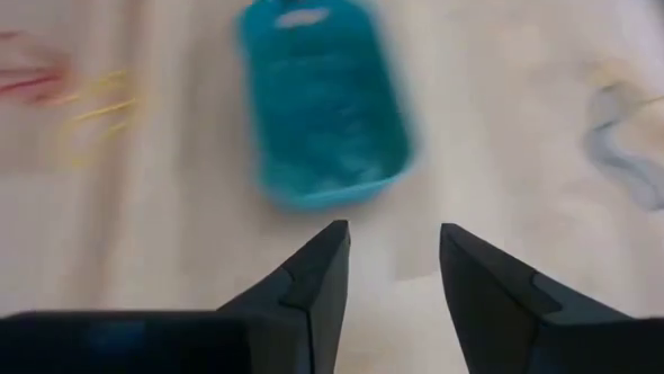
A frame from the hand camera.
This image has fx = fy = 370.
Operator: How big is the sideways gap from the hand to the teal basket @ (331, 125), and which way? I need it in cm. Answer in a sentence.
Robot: Seen from the wrist camera, the teal basket @ (331, 125) is offset from the fingertips by 3.4cm left.
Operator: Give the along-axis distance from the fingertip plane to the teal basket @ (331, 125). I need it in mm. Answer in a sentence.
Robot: Only counting the approach direction, the teal basket @ (331, 125) is forward of the fingertip plane by 193mm.
